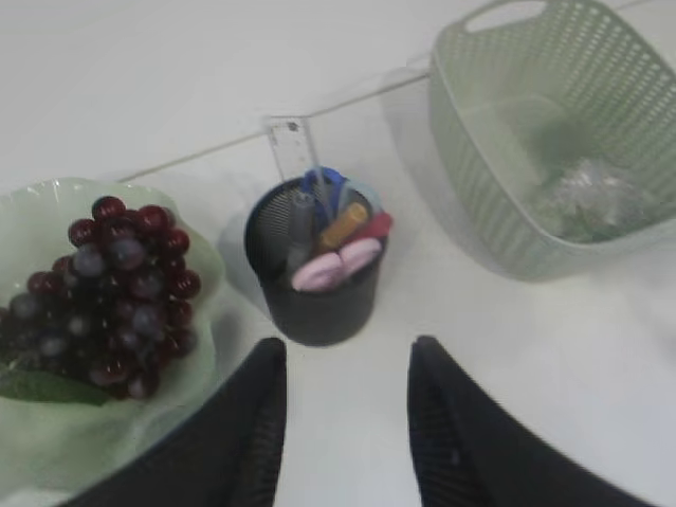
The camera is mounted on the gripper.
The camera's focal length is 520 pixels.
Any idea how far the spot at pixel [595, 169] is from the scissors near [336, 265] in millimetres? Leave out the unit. 240
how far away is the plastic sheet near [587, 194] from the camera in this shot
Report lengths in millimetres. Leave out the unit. 388
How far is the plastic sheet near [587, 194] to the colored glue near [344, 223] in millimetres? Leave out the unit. 211
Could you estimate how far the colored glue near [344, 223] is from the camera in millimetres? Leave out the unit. 284
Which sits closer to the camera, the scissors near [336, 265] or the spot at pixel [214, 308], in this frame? scissors near [336, 265]
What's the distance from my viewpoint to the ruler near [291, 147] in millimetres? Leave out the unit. 454
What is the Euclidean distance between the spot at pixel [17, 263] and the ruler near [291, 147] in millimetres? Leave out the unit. 227
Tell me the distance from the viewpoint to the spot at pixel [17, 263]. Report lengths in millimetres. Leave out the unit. 382
